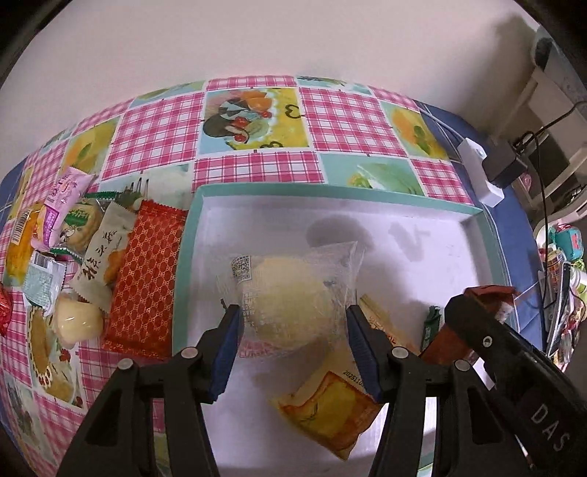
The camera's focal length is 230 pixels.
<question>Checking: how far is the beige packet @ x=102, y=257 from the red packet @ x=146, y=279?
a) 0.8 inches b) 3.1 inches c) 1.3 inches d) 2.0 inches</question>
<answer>d</answer>
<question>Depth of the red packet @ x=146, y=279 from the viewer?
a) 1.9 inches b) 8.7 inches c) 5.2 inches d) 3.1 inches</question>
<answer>c</answer>
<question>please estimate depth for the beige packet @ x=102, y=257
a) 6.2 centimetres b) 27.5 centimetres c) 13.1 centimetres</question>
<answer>c</answer>
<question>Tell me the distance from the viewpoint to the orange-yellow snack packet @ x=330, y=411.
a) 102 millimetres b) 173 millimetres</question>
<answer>a</answer>
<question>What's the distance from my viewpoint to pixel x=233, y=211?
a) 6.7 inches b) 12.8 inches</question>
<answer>a</answer>
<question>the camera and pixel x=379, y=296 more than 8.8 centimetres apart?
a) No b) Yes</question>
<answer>b</answer>
